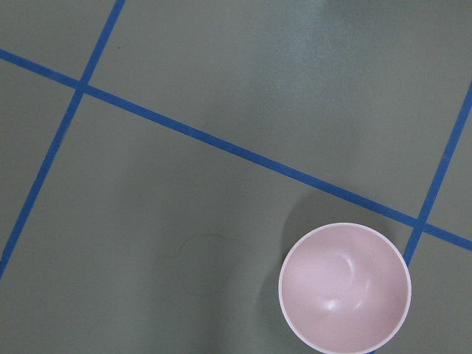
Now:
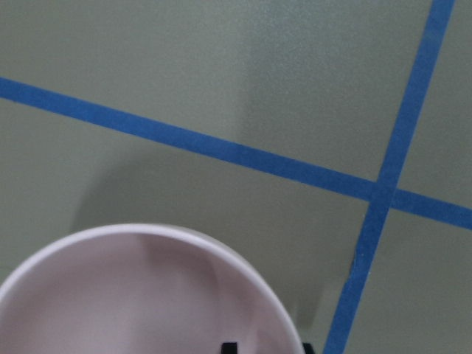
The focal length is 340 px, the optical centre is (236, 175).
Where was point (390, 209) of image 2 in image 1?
[423, 232]
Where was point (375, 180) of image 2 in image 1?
[416, 218]
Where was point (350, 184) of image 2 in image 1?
[405, 218]
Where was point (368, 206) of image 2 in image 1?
[412, 230]
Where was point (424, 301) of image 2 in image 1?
[435, 277]
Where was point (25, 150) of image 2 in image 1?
[256, 185]
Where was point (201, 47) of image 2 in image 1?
[344, 150]
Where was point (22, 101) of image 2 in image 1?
[259, 163]
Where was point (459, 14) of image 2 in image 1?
[458, 149]
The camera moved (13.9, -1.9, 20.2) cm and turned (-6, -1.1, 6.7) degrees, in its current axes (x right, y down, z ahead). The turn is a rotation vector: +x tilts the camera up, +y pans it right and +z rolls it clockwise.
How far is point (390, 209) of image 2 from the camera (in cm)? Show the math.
In image 1: (423, 232)
Lens distortion: small
Corrected for the turn = (423, 232) rotated by (6, 1.1, -6.7) degrees = (433, 174)
Parallax in x = 433 - 390 = 43 px
Pixels from centre = 433 - 236 = 197 px
Depth = (focal length * move right - pixels from centre * move ahead) / parallax = (340 * 13.9 - 197 * 20.2) / 43 = (4726 - 3979.4) / 43 = 746.6 / 43 = 17.4 cm
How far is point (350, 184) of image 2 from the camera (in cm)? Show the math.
In image 1: (405, 218)
Lens distortion: small
Corrected for the turn = (405, 218) rotated by (6, 1.1, -6.7) degrees = (414, 162)
Parallax in x = 414 - 350 = 64 px
Pixels from centre = 414 - 236 = 178 px
Depth = (focal length * move right - pixels from centre * move ahead) / parallax = (340 * 13.9 - 178 * 20.2) / 64 = (4726 - 3595.6) / 64 = 1130.4 / 64 = 17.7 cm
